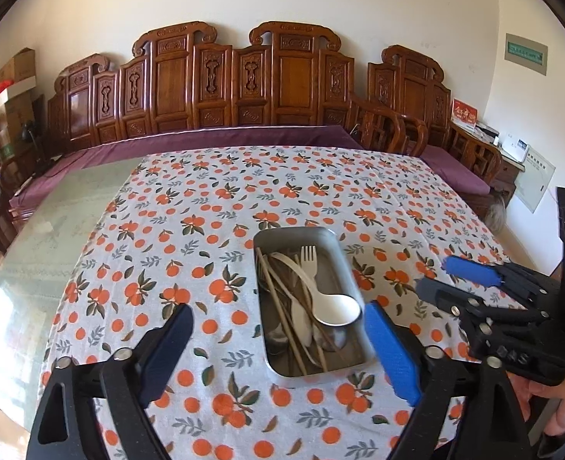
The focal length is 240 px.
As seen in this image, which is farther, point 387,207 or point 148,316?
point 387,207

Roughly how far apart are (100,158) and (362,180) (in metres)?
1.237

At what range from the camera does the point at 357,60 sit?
1137 mm

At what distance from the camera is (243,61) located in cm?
107.1

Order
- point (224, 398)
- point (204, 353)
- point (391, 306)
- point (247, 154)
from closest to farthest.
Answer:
point (224, 398), point (204, 353), point (391, 306), point (247, 154)

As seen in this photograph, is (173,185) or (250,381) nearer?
(250,381)

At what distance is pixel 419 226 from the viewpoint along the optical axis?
0.467m

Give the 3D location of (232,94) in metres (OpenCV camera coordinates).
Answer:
(-0.272, -0.755, 1.145)

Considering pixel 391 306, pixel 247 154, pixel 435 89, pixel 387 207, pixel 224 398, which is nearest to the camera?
pixel 224 398

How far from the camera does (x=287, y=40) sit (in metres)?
1.026

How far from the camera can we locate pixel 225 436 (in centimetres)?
17.4

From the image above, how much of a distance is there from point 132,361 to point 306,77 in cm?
143.3

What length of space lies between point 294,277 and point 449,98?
1.822 metres

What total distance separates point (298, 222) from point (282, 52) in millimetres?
1160

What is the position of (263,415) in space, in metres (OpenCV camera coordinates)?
(-0.020, 0.198, 0.198)

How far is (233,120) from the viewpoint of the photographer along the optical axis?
4.007 ft

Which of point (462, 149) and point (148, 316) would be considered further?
point (462, 149)

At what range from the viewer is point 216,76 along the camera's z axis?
3.570 feet

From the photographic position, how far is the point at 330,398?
0.709 ft

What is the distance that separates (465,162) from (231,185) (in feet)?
4.953

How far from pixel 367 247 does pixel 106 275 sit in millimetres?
459

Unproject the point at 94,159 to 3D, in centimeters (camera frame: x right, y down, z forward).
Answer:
(-99.5, -38.7, 92.9)

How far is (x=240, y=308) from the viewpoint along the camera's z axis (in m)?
0.300
